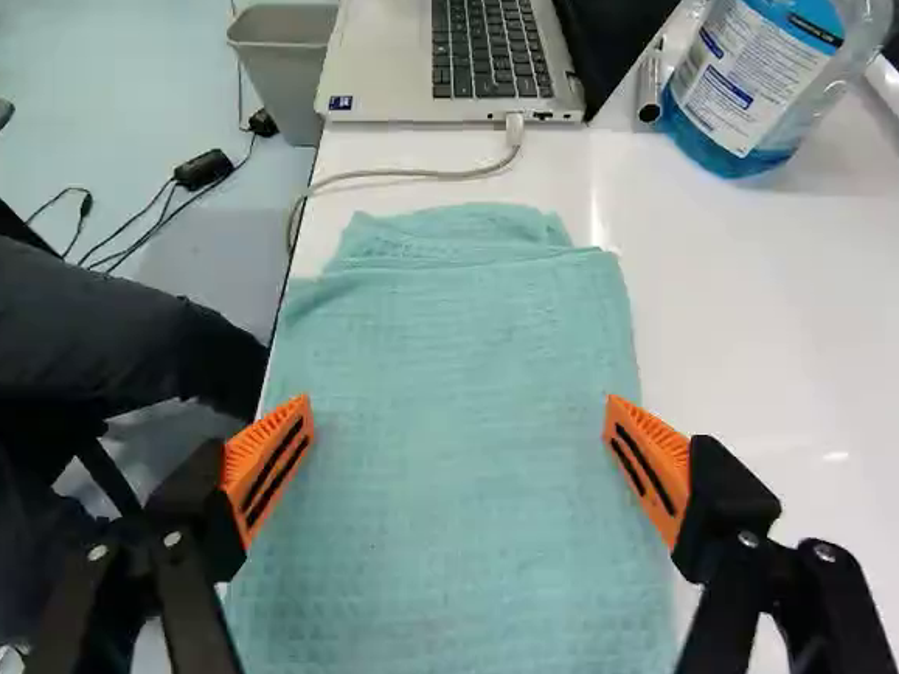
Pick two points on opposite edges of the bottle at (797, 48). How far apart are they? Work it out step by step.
Real size: about 10.0 cm
Edges: (713, 3), (854, 78)
Size in pixels = sqrt((854 - 713)^2 + (78 - 3)^2) = 160 px
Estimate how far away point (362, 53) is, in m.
0.333
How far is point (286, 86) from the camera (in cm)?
120.4
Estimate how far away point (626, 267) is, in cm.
24.4
